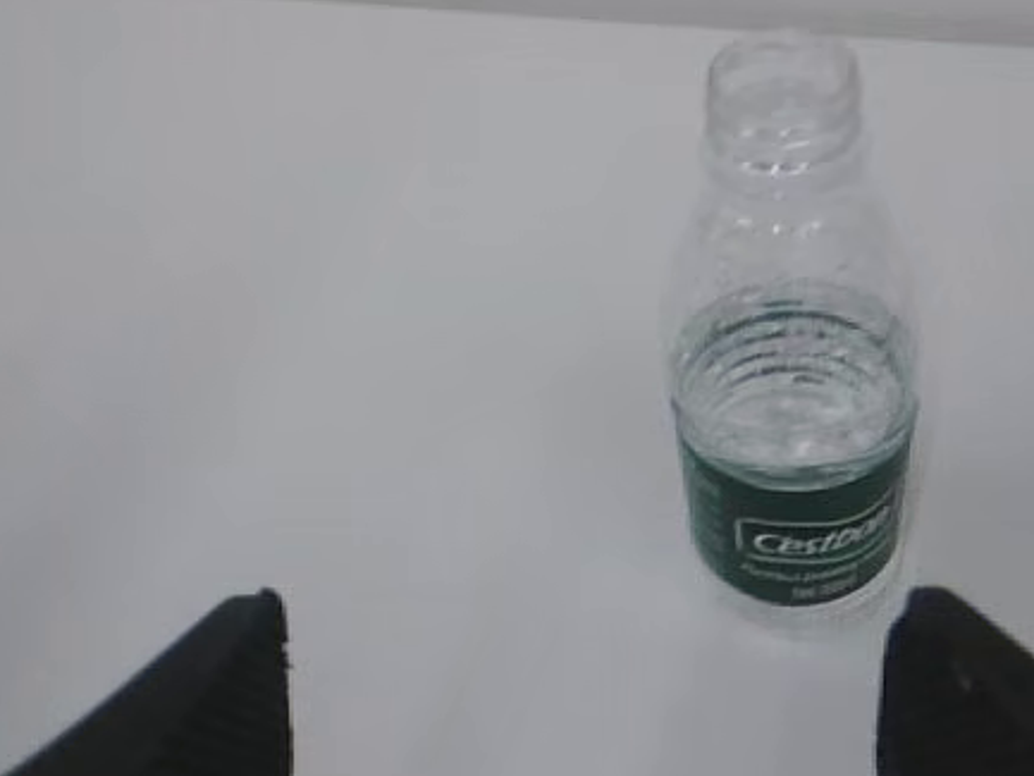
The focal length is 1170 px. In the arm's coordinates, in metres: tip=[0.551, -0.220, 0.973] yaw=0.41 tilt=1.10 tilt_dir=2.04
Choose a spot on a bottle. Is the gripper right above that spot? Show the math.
Bottle: pixel (798, 392)
Spot straight below the gripper: below the picture
Gap right in the picture ~ 0.042 m
Gap up in the picture ~ 0.106 m
Picture right, in the arm's axes = (cos(yaw), sin(yaw)) = (cos(0.41), sin(0.41)) = (0.917, 0.399)
Picture up, in the arm's axes = (-sin(yaw), cos(yaw)) = (-0.399, 0.917)
Move = gap right * picture right + gap up * picture up = 0.042 * (0.917, 0.399) + 0.106 * (-0.399, 0.917) = (-0.004, 0.114) m
Target = tip + move = (0.551, -0.220) + (-0.004, 0.114) = (0.547, -0.106) m
Length of the move = sqrt((-0.004)**2 + 0.114**2) = 0.114 m
Lined up (within 0.02 m)? 0.114 >= 0.02, so no
